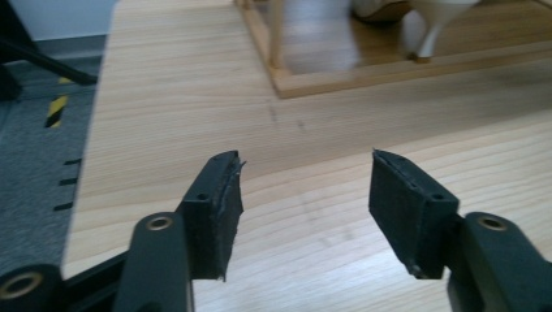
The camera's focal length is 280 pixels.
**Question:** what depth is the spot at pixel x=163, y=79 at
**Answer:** 26.9 centimeters

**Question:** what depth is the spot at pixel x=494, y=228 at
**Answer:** 6.4 centimeters

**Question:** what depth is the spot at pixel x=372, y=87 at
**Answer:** 27.4 centimeters

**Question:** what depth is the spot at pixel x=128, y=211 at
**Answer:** 17.9 centimeters

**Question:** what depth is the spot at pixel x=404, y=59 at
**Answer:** 30.3 centimeters

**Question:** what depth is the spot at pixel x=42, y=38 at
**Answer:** 116.0 centimeters

